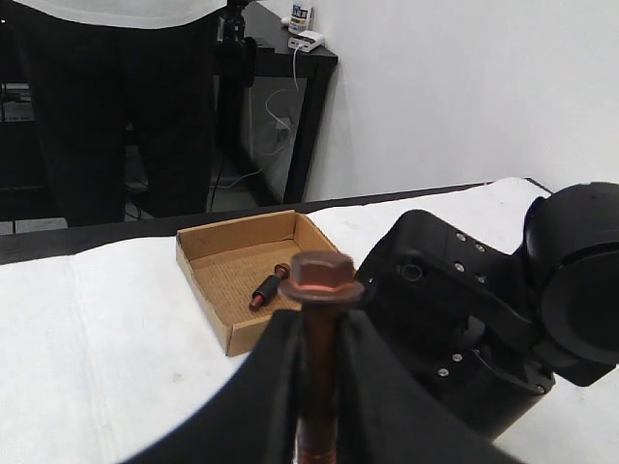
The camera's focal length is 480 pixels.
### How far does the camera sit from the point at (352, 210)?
696 millimeters.

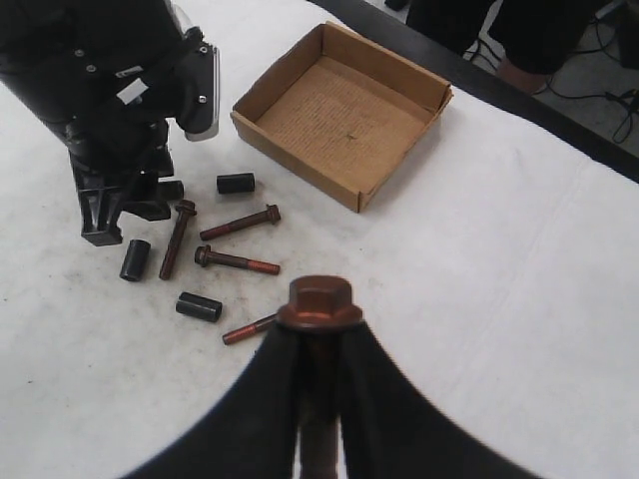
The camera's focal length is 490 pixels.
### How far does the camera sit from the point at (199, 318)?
413 millimeters.

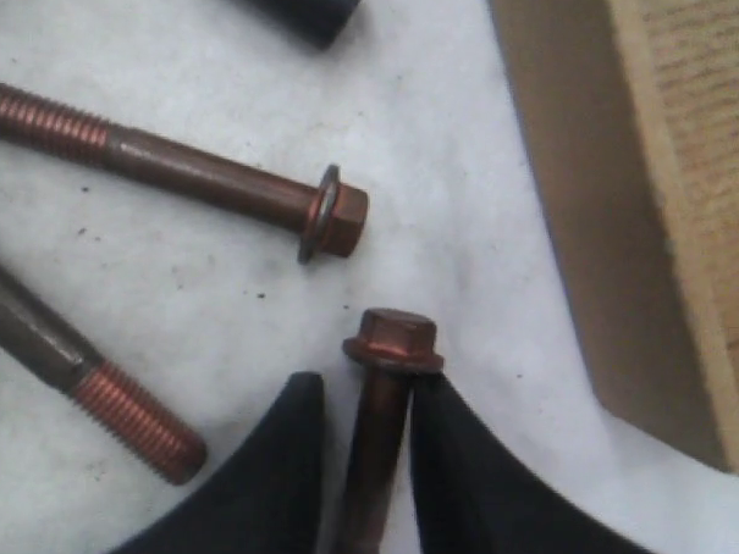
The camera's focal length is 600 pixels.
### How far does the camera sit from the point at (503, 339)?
139 millimeters.

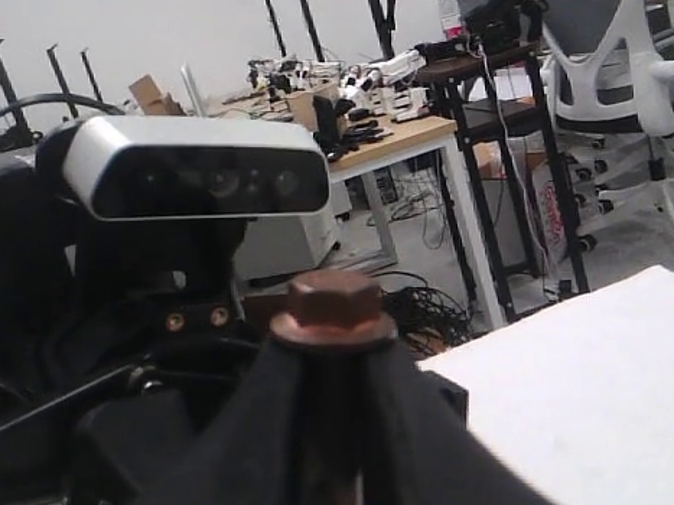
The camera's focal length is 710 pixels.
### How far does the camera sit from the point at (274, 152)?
204 millimeters.

